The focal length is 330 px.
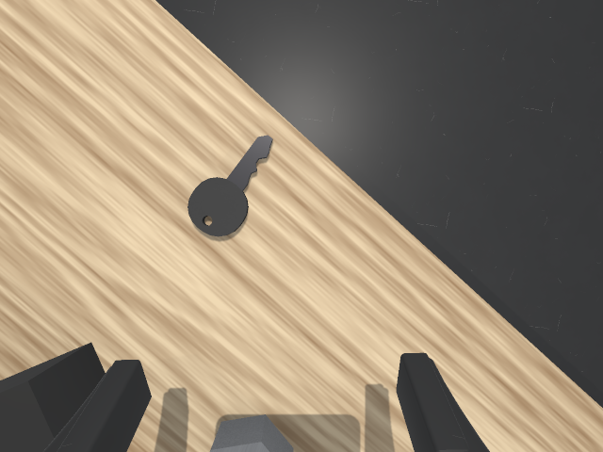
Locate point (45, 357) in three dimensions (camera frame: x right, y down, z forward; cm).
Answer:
(-10.5, 5.4, 13.5)

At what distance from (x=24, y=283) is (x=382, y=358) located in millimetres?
150

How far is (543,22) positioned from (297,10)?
0.552 meters

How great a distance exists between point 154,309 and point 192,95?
8.8 cm

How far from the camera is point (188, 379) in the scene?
5.37 inches

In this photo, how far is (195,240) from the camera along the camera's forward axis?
135 millimetres

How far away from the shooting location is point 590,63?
29.28 inches

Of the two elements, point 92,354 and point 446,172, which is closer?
point 92,354

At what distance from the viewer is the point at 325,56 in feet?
2.409

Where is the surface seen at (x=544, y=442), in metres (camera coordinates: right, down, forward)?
(0.103, 0.091, 0.140)

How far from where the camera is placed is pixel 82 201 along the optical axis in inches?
5.26

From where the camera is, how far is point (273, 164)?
13.4 centimetres

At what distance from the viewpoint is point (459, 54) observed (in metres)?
0.739

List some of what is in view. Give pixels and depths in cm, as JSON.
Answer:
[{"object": "key", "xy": [227, 194], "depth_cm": 13.1}]

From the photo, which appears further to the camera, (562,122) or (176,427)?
(562,122)

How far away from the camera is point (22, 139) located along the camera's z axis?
0.133m

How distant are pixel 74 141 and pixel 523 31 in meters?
0.936
